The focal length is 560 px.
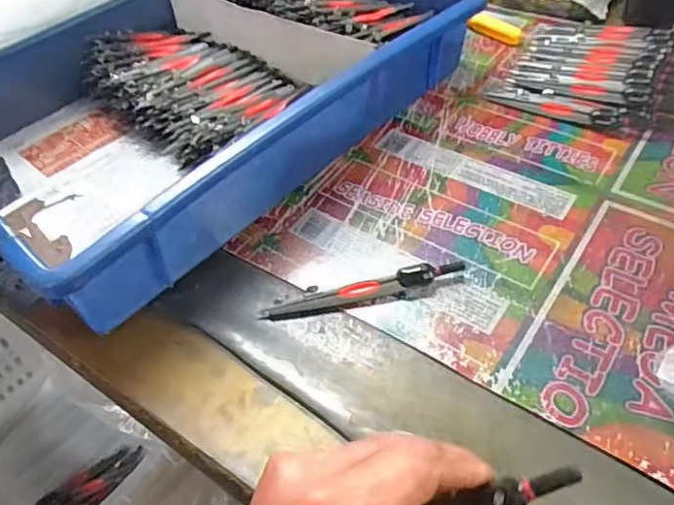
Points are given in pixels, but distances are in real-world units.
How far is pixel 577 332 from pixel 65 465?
0.60m

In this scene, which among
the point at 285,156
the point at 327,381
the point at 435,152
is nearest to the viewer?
the point at 327,381

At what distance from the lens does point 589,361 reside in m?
0.33

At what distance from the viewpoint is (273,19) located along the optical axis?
0.46 m

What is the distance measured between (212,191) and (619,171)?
299 mm

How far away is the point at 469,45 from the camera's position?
56.5 centimetres

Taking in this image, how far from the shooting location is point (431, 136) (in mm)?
468

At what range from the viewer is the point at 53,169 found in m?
0.45

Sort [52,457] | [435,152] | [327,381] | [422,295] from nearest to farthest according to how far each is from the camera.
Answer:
[327,381] < [422,295] < [435,152] < [52,457]

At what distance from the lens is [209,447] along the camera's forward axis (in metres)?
0.30

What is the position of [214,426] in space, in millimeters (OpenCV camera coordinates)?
(-67, 95, 304)

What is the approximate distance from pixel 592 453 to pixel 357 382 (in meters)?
0.12

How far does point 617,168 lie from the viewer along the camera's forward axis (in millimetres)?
434

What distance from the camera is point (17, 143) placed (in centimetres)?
47.2

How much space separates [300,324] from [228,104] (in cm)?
20.4

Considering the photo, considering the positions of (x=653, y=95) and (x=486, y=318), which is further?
(x=653, y=95)

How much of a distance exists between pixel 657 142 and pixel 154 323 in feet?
1.31

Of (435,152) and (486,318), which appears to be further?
(435,152)

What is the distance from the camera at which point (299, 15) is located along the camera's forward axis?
1.528 ft

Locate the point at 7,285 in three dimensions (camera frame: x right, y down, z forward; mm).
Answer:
(-231, 23, 375)

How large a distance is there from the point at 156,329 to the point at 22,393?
44.9 centimetres

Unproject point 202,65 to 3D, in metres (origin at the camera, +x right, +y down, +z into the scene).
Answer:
(-0.120, -0.166, 0.483)
